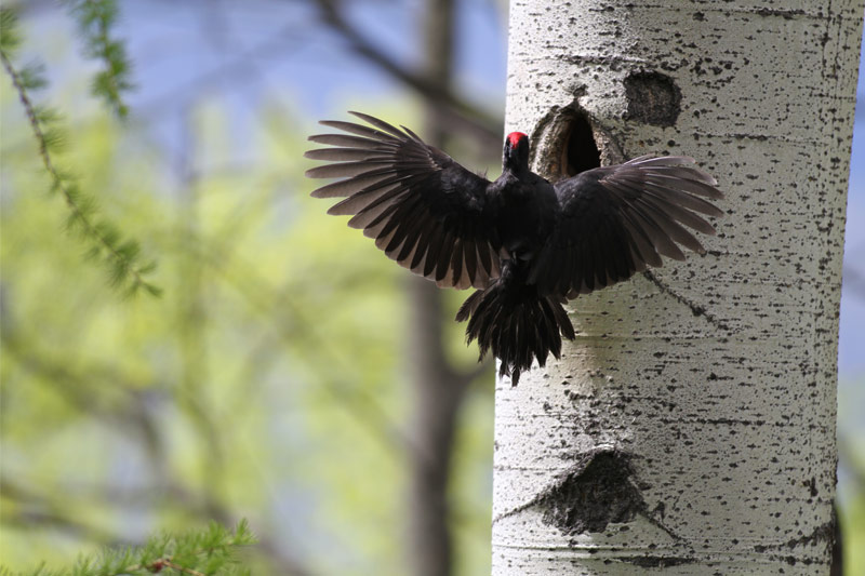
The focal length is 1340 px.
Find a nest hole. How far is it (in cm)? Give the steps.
Position in the image: (579, 147)
Edges: (575, 175), (582, 111)
Size in the image = √((582 − 575)² + (175 − 111)²) = 64 px
Physical size ≈ 9.5 cm
Depth = focal length × physical size / size in the image = 1340 × 9.5 / 64 = 198.9 cm
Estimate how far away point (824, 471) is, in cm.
182.0
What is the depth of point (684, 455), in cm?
174.2
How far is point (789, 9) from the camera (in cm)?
180.0
